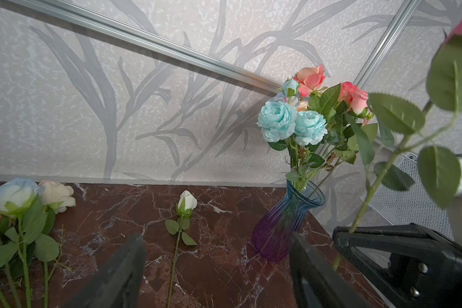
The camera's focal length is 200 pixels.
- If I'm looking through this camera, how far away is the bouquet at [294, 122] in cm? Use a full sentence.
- The estimated depth of the bouquet at [294, 122] from the camera is 35.2 centimetres.
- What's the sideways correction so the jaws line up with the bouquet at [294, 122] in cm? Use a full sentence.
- The TCP must translate sideways to align with the bouquet at [294, 122], by 14.5 centimetres right.
